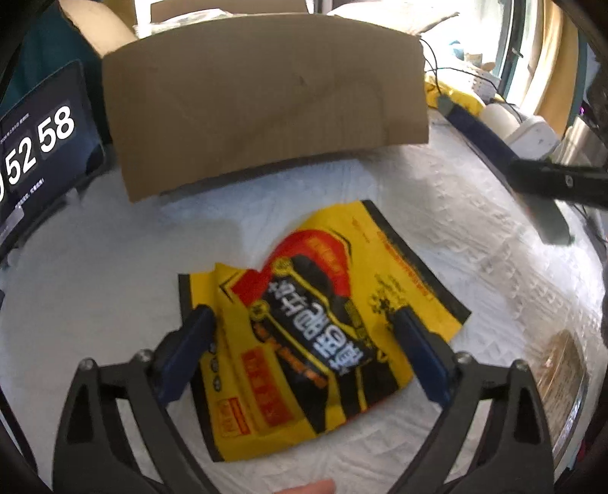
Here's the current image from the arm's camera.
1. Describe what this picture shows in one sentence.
A black two-fingered gripper is positioned around a yellow, black and red packet on a white textured cloth, with a cardboard box behind it and a dark screen showing digits on the left.
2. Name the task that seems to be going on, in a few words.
Gripping a yellow packet
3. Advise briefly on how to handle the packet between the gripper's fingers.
Squeeze gently from both sides, then lift
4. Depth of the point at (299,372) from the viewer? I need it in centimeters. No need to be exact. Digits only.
9
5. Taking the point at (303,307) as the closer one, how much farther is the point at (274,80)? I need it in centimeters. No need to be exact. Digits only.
2
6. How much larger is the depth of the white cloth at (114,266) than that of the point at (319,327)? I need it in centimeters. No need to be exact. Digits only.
3
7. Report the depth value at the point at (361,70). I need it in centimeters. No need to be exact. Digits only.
14
